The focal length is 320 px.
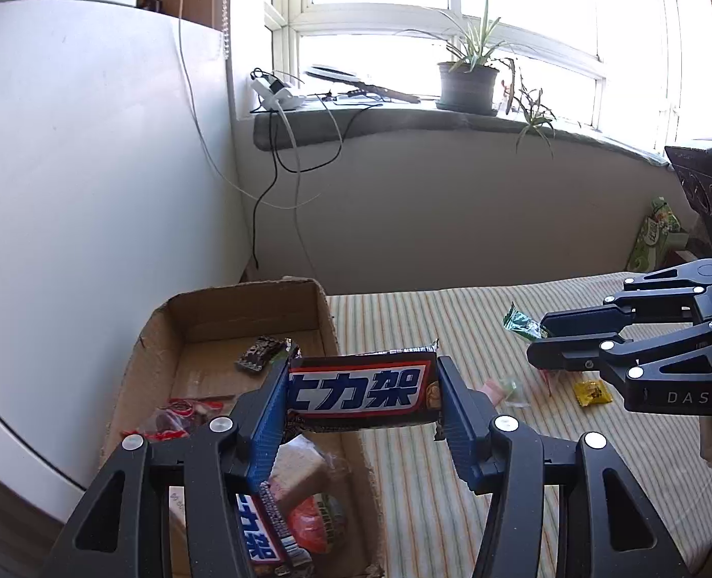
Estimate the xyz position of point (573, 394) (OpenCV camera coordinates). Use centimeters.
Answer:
(21.0, 10.4, 24.1)

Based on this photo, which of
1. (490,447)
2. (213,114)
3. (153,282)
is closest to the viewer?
(490,447)

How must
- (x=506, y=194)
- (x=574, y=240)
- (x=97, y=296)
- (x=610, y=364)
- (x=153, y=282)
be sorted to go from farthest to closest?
(x=574, y=240) > (x=506, y=194) > (x=153, y=282) > (x=97, y=296) > (x=610, y=364)

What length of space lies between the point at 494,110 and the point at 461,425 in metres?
0.71

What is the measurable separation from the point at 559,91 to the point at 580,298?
1.45 m

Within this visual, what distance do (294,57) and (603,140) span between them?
115.4cm

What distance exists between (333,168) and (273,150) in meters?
0.13

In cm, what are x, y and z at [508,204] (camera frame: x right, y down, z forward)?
(35.2, -19.5, 65.1)

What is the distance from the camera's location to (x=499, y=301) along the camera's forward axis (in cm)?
36.0

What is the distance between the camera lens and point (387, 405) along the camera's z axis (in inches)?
4.02

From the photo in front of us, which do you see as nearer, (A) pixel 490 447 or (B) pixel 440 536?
(A) pixel 490 447

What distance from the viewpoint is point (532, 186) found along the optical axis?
0.63 meters

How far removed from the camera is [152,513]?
0.05 m

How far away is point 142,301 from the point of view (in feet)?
0.99

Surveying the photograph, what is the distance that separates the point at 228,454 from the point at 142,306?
0.31 metres

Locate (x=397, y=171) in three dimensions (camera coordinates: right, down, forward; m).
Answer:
(0.083, -0.238, 0.606)

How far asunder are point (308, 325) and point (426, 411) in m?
0.23

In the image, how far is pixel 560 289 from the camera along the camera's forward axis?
0.37 meters

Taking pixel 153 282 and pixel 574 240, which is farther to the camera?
pixel 574 240

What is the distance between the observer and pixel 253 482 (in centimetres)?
6.6

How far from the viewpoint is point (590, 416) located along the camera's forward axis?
217mm

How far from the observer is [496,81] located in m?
0.53
